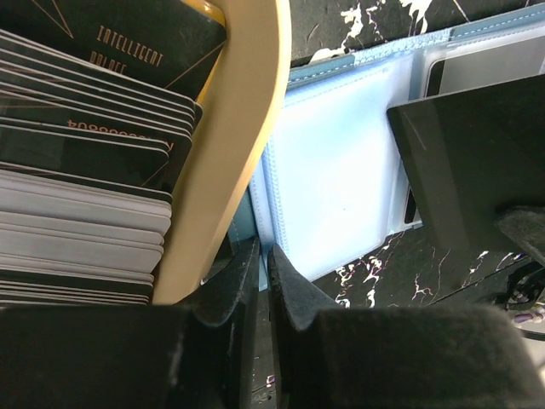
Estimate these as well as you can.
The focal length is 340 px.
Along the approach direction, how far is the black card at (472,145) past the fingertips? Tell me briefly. That'd be 1.8 centimetres.
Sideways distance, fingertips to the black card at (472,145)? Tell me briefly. That's 8.0 centimetres to the right.
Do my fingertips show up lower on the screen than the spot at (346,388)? No.
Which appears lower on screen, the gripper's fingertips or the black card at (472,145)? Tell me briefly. The gripper's fingertips are lower in the picture.
